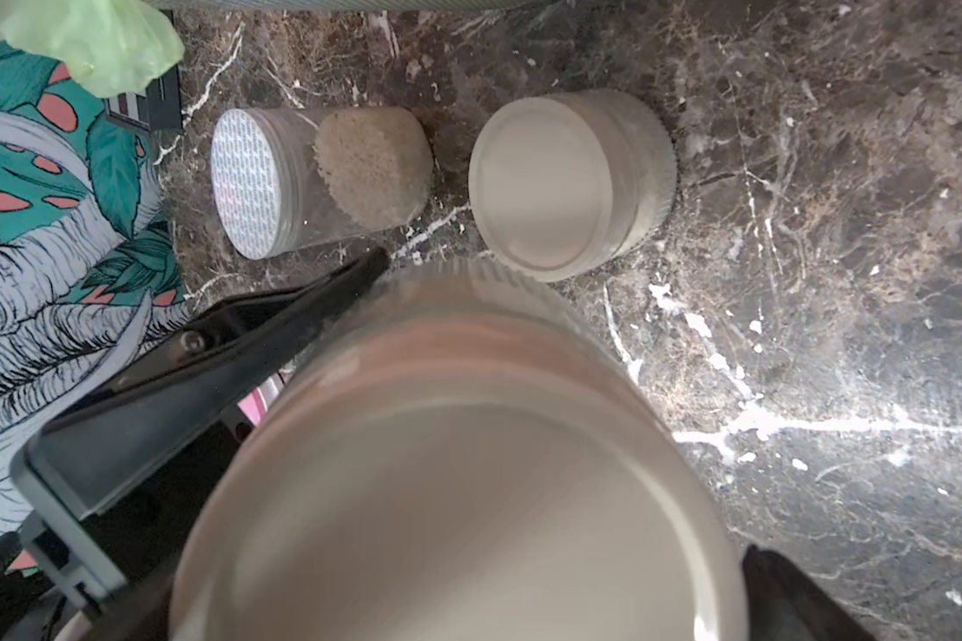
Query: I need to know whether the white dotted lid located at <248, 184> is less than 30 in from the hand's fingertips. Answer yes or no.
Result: Yes
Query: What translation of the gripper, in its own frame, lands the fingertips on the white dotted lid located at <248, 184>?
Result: Left 5.2 in, down 1.4 in, forward 10.0 in
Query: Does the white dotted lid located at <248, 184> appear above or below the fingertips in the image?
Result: Above
